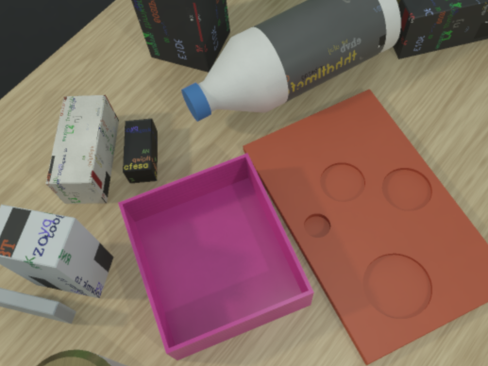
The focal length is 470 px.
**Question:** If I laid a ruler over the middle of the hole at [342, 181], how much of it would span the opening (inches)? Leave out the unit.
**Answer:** 1.5

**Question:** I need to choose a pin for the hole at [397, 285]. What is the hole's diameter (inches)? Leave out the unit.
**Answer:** 2.0

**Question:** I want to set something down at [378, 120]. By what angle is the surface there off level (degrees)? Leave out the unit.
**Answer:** 0

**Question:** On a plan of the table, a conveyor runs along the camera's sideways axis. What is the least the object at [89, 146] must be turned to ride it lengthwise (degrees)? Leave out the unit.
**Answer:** 89

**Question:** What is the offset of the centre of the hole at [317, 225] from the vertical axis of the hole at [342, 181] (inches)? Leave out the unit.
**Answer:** 1.8

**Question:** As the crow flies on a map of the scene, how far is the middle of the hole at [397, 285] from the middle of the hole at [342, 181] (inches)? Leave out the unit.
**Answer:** 3.8

